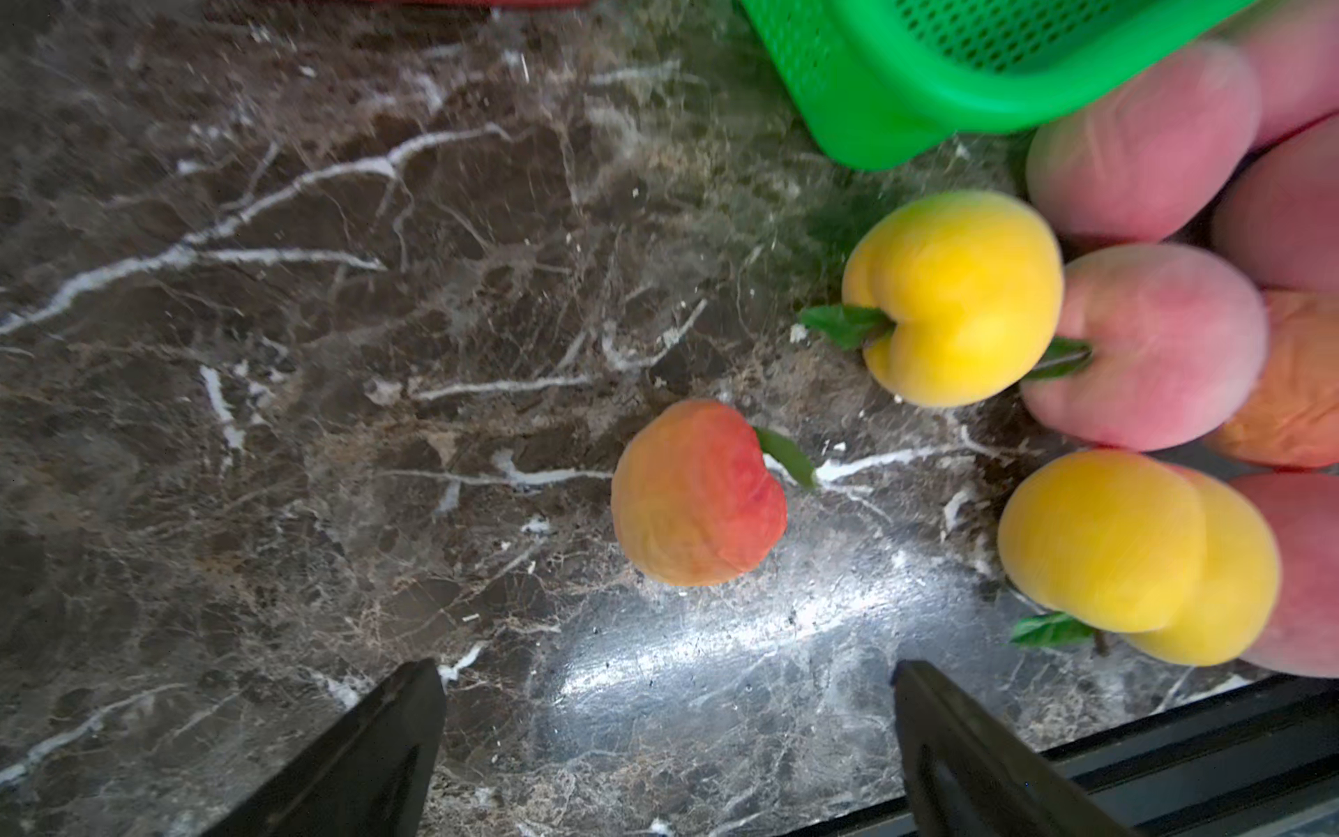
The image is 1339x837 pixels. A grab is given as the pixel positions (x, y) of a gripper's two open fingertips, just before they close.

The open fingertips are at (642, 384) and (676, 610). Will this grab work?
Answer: Yes

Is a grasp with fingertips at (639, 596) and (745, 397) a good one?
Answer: Yes

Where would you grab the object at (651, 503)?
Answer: [[635, 594], [751, 399]]

